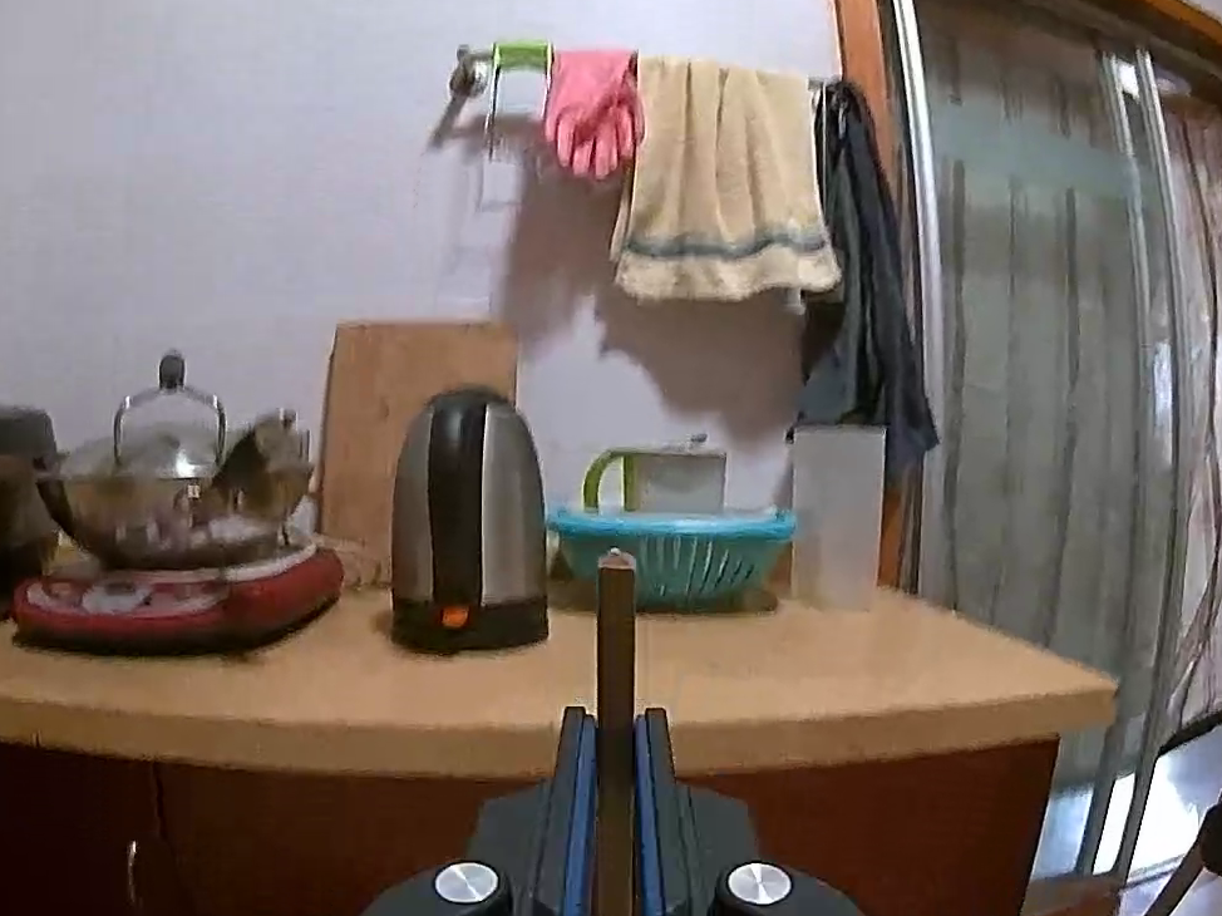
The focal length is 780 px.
Sanity check: how long is the kettle at 466,483 really? No need to be exact.
Answer:
approx. 224 mm
How wide does the kettle at 466,483 measure? No need to be exact.
Answer:
approx. 138 mm
